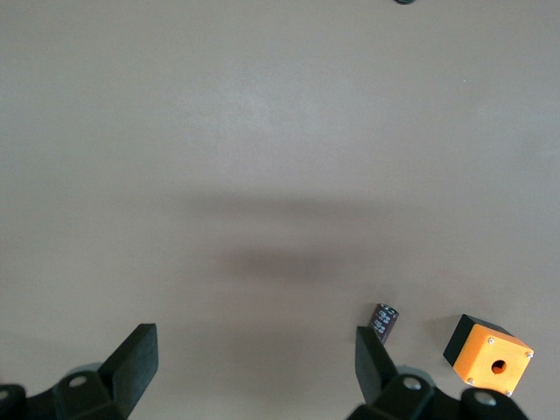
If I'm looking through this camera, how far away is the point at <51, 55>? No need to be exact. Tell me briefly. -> Close to 0.44 m.
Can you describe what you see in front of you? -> I see a plain, pale grey surface with a soft shadow across it and my two black gripper fingers at the bottom. Near the right finger is a small dark cylinder with light printing, and further right is an orange and black block with a hole in its face. Part of a small dark object is just visible at the top edge.
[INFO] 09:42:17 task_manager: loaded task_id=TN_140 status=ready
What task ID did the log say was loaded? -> The log says the loaded task ID is TN_140.
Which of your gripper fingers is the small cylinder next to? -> The right one.
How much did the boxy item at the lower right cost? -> I can't tell its price.
